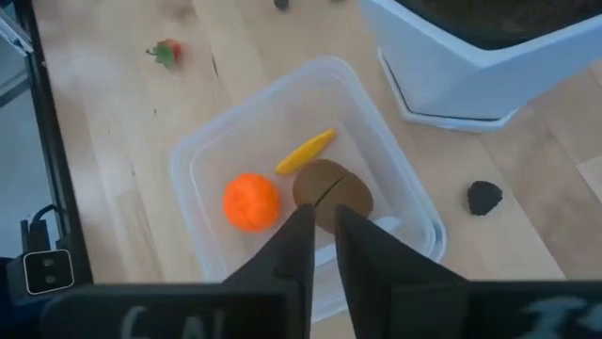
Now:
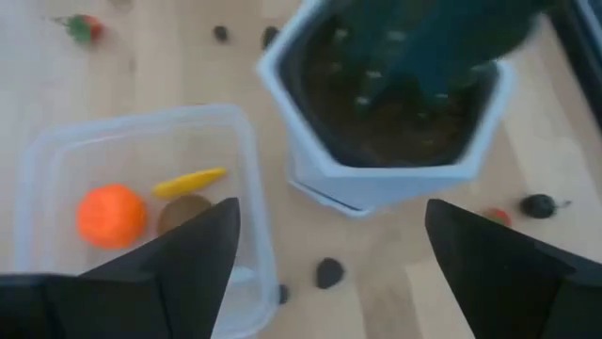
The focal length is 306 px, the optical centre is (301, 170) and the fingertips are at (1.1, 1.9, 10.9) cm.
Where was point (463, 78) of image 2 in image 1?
out of view
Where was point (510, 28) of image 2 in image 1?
out of view
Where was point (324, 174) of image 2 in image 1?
[474, 67]
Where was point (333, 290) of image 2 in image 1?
[494, 213]
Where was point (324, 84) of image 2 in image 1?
out of view
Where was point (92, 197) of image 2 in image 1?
[230, 190]
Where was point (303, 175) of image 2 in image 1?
[421, 100]
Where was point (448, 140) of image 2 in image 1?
out of view
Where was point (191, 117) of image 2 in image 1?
[290, 85]
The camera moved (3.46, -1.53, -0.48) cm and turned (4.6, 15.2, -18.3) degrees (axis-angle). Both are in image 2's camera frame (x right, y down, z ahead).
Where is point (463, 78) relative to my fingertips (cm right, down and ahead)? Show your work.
In image 1: out of view, so can't triangulate
Depth ~ 13.4 cm
Right of the camera = (x - centre x) * depth / focal length = (463 - 301) * 13.4 / 306 = 7.1 cm
Down from the camera = (y - centre y) * depth / focal length = (78 - 170) * 13.4 / 306 = -4.0 cm
From the fingertips = (right, down, depth) - fingertips = (7.1, -4.0, 13.4) - (1.1, 1.9, 10.9) = (6.0, -5.9, 2.5) cm
Would the fingertips close on that exact spot? no
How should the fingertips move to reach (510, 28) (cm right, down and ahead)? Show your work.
In image 1: out of view, so can't triangulate
Depth ~ 10.3 cm
Right of the camera = (x - centre x) * depth / focal length = (510 - 301) * 10.3 / 306 = 7.0 cm
Down from the camera = (y - centre y) * depth / focal length = (28 - 170) * 10.3 / 306 = -4.8 cm
From the fingertips = (right, down, depth) - fingertips = (7.0, -4.8, 10.3) - (1.1, 1.9, 10.9) = (5.9, -6.7, -0.6) cm
Would the fingertips close on that exact spot? no
